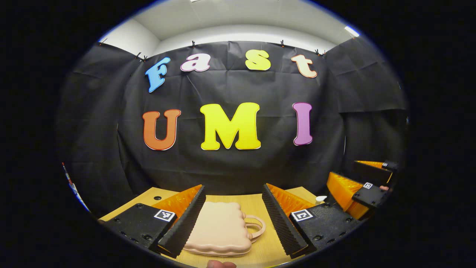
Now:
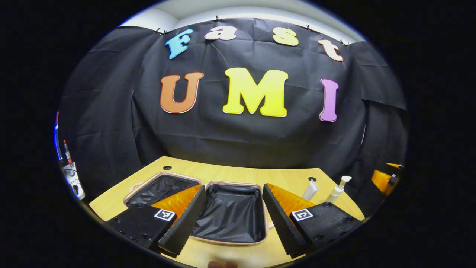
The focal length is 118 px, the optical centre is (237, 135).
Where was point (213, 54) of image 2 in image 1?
[188, 89]
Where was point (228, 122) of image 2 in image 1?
[208, 158]
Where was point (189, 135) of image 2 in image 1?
[173, 170]
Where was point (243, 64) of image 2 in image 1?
[216, 99]
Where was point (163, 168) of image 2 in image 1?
[154, 198]
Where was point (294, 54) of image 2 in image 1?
[266, 80]
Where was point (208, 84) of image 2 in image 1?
[186, 122]
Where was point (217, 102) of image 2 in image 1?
[195, 140]
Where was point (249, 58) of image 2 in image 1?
[222, 91]
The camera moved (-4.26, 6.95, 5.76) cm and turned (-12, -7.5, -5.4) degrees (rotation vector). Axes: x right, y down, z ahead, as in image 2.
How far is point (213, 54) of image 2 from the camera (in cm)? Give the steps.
Match in image 1: (188, 89)
Lens distortion: too large to triangulate
Depth by eye ~ 52.1 cm
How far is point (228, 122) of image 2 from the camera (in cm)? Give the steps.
Match in image 1: (208, 158)
Lens distortion: small
Without the rotation = (208, 158) rotated by (12, 7.5, 5.4) degrees = (224, 131)
Parallax in y = 131 - 122 = 9 px, too small to triangulate
Depth by eye ~ 60.2 cm
